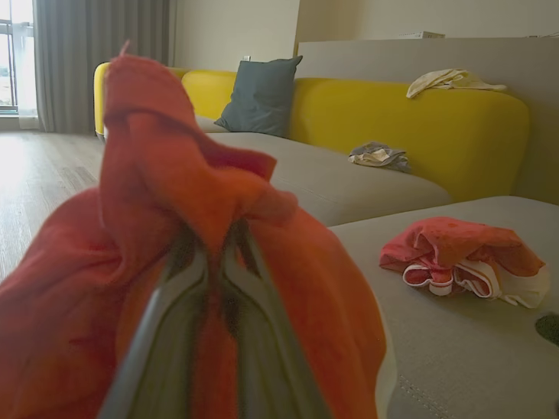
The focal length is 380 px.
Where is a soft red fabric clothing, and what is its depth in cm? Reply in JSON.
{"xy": [443, 240], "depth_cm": 48.1}
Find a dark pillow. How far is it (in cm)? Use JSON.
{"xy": [260, 106], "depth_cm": 191.1}
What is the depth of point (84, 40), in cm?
330.2
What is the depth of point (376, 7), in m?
2.161
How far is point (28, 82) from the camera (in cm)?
313.8
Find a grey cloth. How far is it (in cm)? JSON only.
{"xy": [100, 5], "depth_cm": 333.9}
